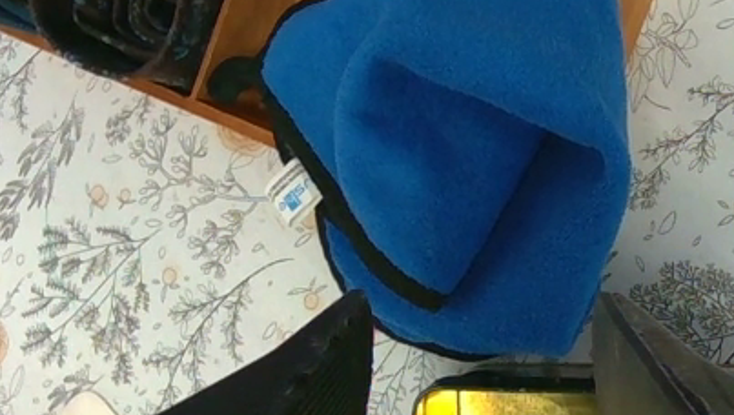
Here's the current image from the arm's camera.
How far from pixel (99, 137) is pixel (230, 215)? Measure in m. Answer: Approximately 0.102 meters.
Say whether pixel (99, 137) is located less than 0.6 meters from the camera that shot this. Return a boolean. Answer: True
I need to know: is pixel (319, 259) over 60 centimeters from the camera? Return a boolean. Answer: False
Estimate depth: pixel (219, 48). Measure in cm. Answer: Approximately 37.5 centimeters.
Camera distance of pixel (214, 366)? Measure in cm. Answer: Approximately 42.7 centimeters.
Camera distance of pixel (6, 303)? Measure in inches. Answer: Approximately 19.7 inches.
